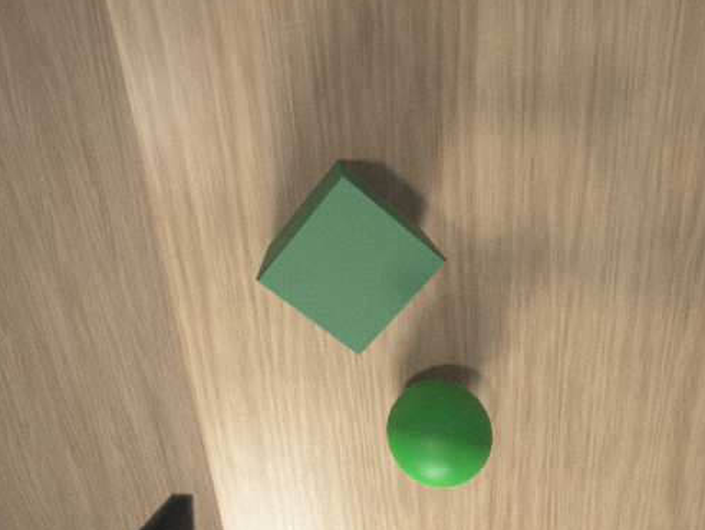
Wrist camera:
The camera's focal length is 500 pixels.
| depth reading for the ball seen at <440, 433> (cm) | 25.9 |
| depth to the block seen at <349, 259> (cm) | 22.1 |
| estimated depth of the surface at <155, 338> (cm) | 120.9 |
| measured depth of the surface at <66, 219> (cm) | 111.0 |
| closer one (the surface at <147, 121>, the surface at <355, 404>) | surface at <147, 121> |
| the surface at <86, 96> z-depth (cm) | 103.9 |
